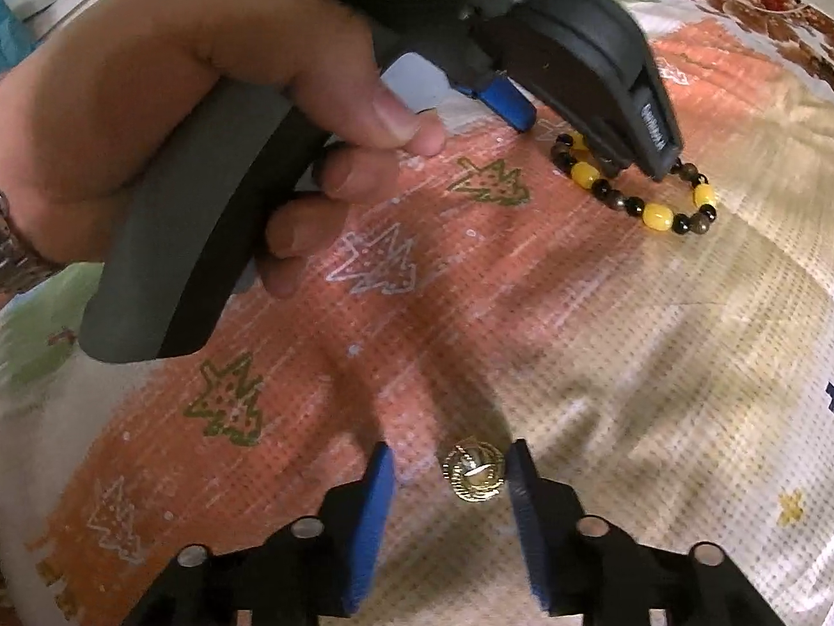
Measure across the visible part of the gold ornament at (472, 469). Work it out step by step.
Actual size ≈ 2.1 cm
Edges: (472, 438), (472, 502)
Size in pixels = 502 − 438 = 64 px
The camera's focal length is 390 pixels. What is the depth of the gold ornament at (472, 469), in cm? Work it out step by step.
Depth = focal length × actual size ÷ size in pixels = 390 × 2.1 ÷ 64 = 12.8 cm
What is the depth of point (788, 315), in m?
0.131
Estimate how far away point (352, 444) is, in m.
0.128
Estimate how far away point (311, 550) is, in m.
0.072
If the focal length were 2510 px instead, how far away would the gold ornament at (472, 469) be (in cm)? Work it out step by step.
Depth = focal length × actual size ÷ size in pixels = 2510 × 2.1 ÷ 64 = 82.4 cm
